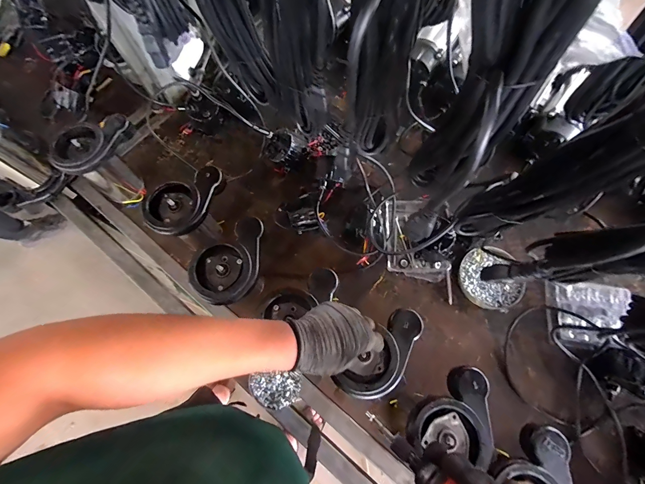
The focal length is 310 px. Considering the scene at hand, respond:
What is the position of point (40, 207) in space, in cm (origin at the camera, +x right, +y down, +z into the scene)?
(-136.3, -16.7, 150.7)

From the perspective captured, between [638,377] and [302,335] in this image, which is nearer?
[302,335]

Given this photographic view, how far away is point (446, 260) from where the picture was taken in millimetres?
718

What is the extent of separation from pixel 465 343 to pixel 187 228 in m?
0.62

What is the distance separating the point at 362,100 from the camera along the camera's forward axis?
34.5 centimetres

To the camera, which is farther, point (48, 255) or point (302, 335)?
point (48, 255)

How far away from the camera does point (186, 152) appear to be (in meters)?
0.87

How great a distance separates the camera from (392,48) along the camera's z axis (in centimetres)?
28.2

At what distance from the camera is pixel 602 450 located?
1.991 ft

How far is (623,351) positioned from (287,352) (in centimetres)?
64.8

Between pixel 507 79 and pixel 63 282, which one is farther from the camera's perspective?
pixel 63 282

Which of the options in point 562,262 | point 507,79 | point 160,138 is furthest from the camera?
point 160,138

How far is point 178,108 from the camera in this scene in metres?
0.90

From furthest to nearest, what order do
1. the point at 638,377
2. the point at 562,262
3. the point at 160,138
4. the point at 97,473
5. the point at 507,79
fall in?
the point at 160,138 > the point at 638,377 > the point at 562,262 > the point at 97,473 > the point at 507,79

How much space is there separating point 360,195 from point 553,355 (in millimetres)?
548

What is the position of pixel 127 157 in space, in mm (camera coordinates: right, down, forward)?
(-543, -235, 869)

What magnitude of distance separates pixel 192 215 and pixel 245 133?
1.239ft

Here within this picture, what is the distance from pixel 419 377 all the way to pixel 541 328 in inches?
11.63

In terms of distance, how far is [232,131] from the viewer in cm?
87.6

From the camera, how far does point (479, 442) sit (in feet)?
1.48

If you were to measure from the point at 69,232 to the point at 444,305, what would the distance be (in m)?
1.83

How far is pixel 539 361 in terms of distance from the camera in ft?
2.19

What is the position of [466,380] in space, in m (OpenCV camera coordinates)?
(0.223, 0.214, 0.482)
